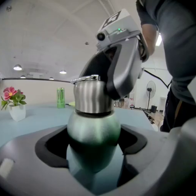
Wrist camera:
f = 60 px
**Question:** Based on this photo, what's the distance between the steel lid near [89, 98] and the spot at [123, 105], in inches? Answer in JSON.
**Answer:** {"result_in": 152.8}

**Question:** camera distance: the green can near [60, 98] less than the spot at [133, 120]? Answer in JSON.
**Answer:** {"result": false}

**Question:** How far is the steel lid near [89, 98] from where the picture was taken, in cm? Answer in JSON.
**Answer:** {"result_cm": 6.6}

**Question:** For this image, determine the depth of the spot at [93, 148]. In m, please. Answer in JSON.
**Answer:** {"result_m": 0.063}

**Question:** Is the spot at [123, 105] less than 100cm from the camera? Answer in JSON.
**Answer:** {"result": false}

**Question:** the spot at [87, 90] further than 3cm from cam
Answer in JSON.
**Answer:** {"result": true}

